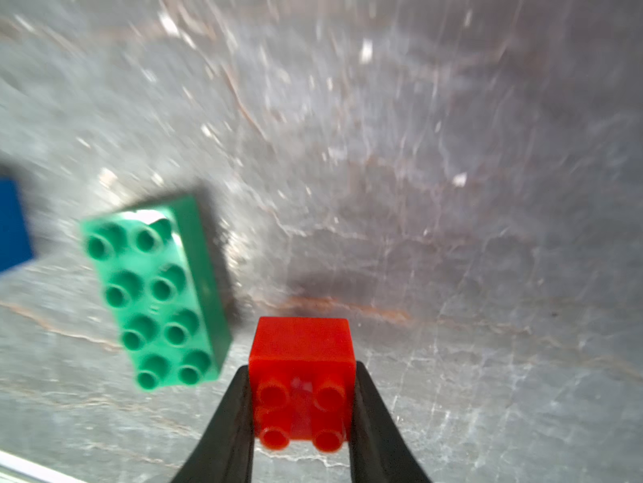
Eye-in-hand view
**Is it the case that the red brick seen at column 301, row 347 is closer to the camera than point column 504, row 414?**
yes

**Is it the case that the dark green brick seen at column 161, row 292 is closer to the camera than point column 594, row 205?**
yes

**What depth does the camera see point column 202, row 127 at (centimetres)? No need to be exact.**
Maybe 9 centimetres.

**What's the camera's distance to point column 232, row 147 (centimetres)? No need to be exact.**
Its depth is about 9 centimetres.

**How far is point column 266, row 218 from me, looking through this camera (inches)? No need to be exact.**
It's roughly 4 inches from the lens.

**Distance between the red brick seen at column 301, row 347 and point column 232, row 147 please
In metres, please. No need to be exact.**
approx 0.07 metres

